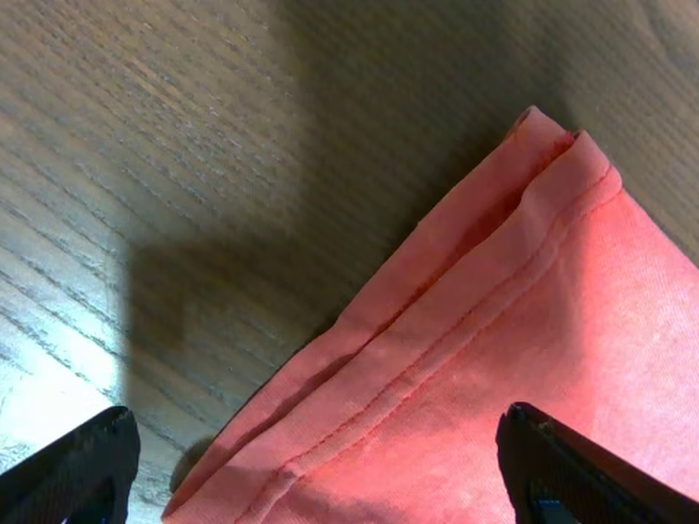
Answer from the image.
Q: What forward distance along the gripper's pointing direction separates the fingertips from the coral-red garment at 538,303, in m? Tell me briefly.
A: 0.054m forward.
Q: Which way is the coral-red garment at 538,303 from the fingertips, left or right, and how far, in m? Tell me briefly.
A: That's 0.068m right.
